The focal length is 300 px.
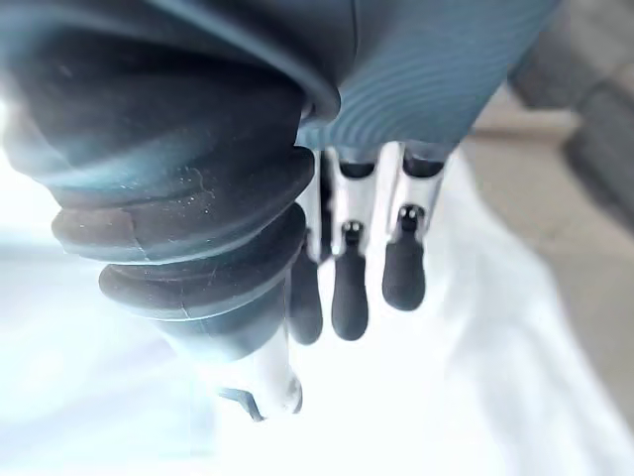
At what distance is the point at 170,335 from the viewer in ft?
0.211

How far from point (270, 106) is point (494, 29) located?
0.149ft

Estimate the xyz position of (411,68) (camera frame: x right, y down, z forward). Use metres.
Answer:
(0.021, -0.037, 0.062)

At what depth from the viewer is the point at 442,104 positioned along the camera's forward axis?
0.241 feet

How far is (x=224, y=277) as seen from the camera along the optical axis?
6.0cm

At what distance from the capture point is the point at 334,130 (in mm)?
79

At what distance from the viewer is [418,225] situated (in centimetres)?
12.5

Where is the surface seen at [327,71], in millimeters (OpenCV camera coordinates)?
(3, -33, 55)

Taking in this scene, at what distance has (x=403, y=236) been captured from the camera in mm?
125

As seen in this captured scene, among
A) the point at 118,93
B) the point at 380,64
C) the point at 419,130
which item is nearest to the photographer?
the point at 118,93

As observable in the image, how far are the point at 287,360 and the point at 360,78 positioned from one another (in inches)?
3.18

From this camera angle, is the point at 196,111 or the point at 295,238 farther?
the point at 295,238

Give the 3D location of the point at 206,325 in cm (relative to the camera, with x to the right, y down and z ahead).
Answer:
(-2.2, 1.6, 6.4)

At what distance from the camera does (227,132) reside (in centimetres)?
4.8

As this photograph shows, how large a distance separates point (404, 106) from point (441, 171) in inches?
2.13

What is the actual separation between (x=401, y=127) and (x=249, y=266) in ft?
0.182

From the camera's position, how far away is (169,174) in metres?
0.047

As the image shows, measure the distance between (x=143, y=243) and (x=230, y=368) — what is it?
0.040 metres

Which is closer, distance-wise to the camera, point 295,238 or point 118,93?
point 118,93

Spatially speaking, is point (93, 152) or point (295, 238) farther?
point (295, 238)

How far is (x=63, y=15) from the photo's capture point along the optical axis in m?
0.040

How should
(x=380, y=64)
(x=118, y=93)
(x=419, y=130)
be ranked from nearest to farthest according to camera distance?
(x=118, y=93) < (x=380, y=64) < (x=419, y=130)
